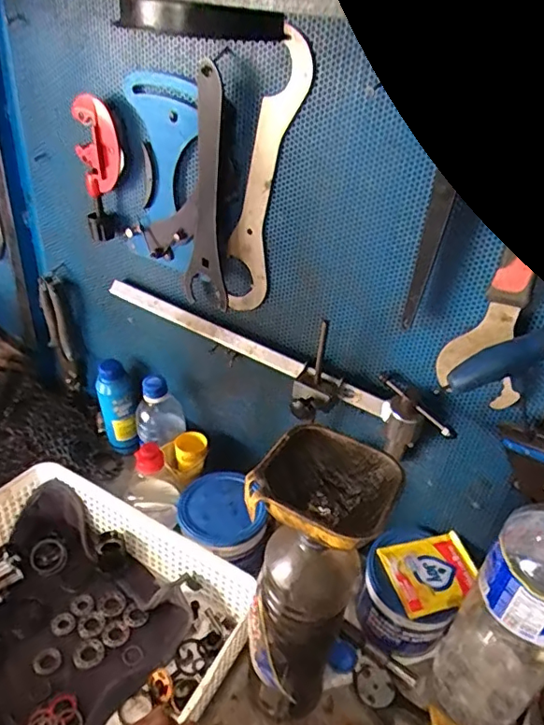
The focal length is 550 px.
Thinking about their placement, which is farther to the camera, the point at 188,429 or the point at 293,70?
the point at 188,429

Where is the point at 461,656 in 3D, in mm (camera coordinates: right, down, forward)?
(201, 312, 579)

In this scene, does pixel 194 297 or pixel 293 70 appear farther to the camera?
pixel 194 297

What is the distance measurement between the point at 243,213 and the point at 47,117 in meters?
0.27

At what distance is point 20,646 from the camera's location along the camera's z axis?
0.56 metres

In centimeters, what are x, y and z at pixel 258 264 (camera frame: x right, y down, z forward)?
(-1.4, -10.1, 56.5)

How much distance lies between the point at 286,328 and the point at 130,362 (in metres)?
0.24

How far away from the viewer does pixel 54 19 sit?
21.54 inches

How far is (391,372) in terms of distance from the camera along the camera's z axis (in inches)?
21.78

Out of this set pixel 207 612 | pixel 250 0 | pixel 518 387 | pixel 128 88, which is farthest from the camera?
pixel 207 612

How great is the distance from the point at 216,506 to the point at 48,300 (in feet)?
1.22

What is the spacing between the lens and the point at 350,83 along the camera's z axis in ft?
1.48

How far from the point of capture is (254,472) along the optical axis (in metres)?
0.37

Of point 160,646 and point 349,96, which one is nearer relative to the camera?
point 349,96

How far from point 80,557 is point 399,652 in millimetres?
375

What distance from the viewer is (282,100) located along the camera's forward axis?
1.554 ft

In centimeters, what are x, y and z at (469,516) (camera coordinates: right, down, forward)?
(21.4, 16.7, 59.2)

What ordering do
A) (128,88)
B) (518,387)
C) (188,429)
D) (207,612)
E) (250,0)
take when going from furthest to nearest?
(188,429) → (207,612) → (128,88) → (518,387) → (250,0)

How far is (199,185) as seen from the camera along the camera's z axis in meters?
0.53

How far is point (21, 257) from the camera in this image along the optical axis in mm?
769

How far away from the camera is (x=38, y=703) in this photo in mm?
522

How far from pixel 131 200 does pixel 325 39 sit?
27.1 cm

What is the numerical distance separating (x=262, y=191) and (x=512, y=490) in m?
0.38
